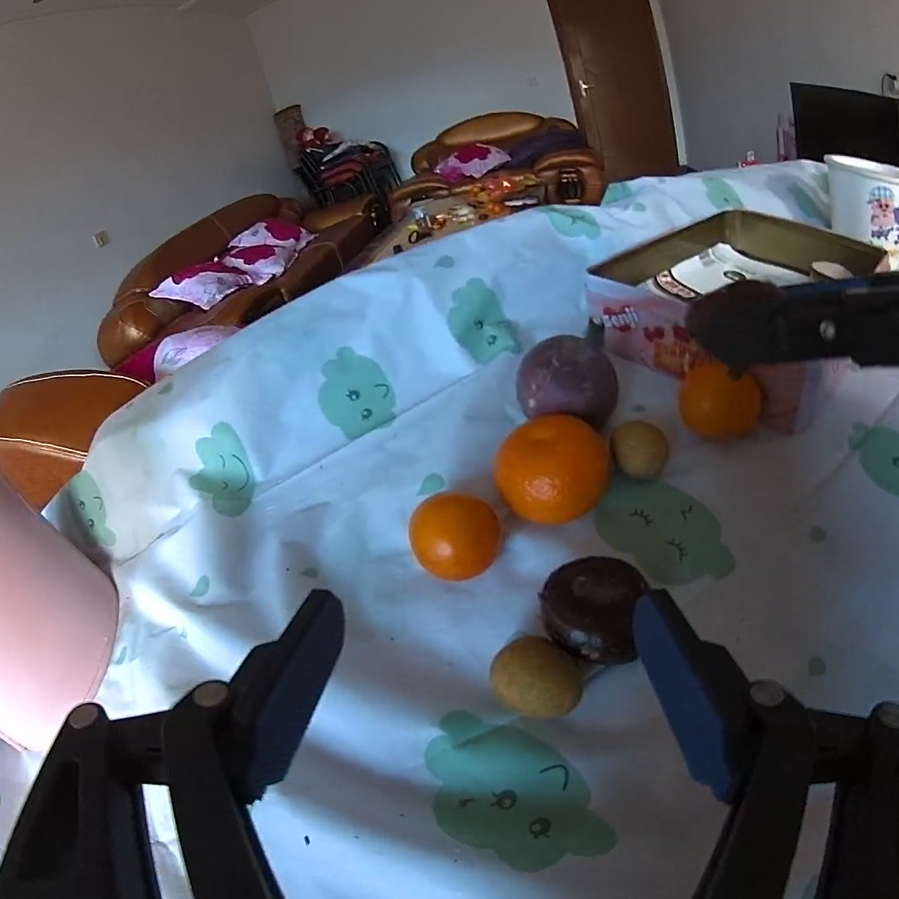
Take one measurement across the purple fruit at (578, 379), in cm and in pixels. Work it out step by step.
Physical span ~ 4.6 cm
Opposite edges: (518, 398), (614, 369)
Apparent span = sqrt((614 - 518)**2 + (398 - 369)**2) = 100 px
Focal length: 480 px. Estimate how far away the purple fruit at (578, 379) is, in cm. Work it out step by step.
Distance from the camera = focal length * physical span / apparent span = 480 * 4.6 / 100 = 22.1 cm
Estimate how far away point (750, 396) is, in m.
0.191
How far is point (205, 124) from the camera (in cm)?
239.0
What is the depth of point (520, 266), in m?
0.304
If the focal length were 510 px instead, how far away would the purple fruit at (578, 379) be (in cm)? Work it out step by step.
Distance from the camera = focal length * physical span / apparent span = 510 * 4.6 / 100 = 23.5 cm
